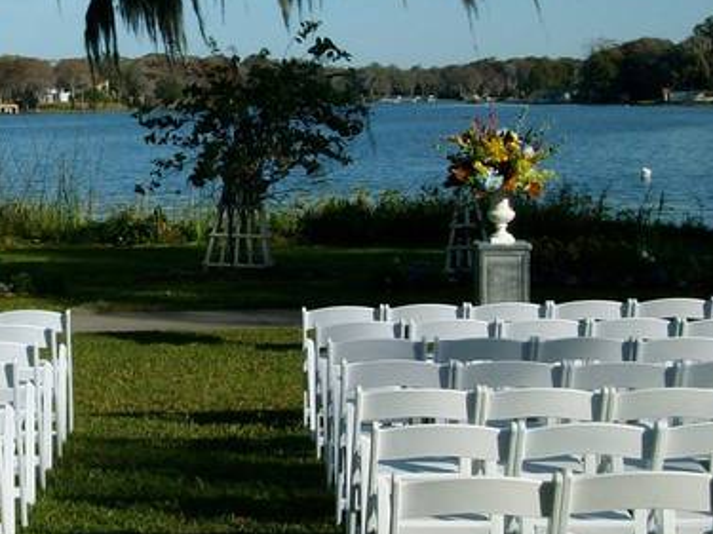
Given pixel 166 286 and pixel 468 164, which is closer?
pixel 468 164

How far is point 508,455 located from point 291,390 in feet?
18.1

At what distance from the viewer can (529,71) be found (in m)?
66.7

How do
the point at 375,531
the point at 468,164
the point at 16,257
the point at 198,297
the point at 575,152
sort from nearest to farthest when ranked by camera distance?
the point at 375,531, the point at 468,164, the point at 198,297, the point at 16,257, the point at 575,152

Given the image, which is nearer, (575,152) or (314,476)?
(314,476)

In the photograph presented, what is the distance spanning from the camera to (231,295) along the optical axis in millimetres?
17131

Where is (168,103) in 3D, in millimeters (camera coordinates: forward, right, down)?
(19668, -2317, -2020)

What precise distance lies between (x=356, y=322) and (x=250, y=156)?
398 inches

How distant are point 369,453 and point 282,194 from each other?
17232 mm

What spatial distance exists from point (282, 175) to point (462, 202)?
2.42 meters

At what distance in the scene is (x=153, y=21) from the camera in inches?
711

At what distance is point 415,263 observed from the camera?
757 inches

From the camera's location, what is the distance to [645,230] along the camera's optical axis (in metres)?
20.1

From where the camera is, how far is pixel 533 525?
5711 mm

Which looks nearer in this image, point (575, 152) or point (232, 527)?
point (232, 527)

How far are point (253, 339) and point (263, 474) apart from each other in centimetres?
533

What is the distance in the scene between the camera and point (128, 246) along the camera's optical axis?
23.8m

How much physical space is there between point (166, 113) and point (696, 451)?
1531 centimetres

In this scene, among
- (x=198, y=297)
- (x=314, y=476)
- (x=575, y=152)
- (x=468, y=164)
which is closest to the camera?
(x=314, y=476)

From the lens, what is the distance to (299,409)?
10.6m

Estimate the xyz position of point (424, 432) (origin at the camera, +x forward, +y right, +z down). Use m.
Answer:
(5.61, 0.23, 0.56)

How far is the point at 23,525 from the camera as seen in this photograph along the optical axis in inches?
290

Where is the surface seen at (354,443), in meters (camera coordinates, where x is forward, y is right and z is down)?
(6.81, -0.01, 0.74)
